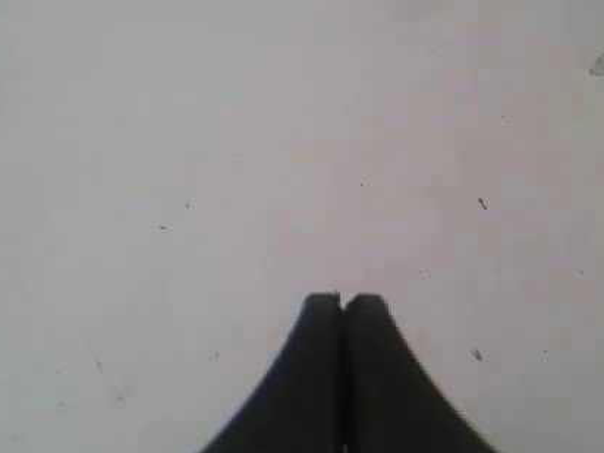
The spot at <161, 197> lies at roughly thirty-four centimetres from the camera.
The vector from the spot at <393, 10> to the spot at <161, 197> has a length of twenty centimetres.
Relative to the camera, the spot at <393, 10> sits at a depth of forty-four centimetres.
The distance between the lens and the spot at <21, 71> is forty-three centimetres.
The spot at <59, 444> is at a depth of twenty-six centimetres.
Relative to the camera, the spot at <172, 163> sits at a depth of thirty-six centimetres.
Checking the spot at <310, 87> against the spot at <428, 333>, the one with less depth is the spot at <428, 333>.
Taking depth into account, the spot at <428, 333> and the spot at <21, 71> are twenty-nine centimetres apart.
